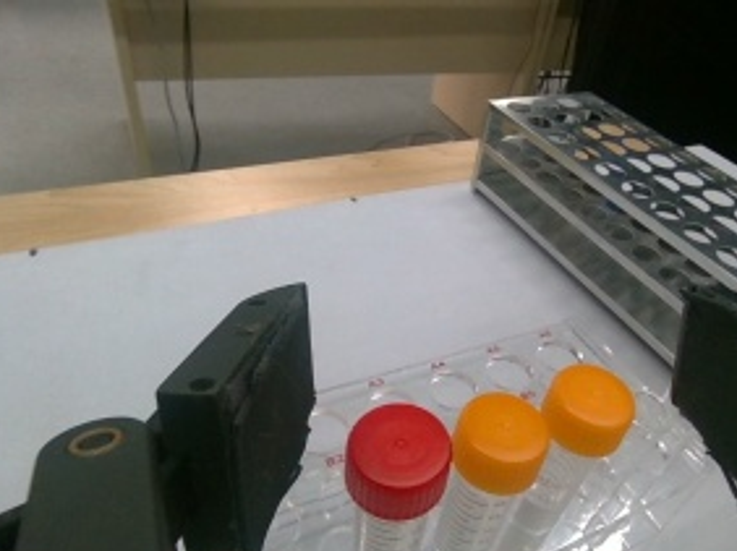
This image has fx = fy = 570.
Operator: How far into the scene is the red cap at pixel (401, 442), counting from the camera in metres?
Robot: 0.108 metres
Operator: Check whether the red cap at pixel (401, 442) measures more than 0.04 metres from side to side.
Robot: no
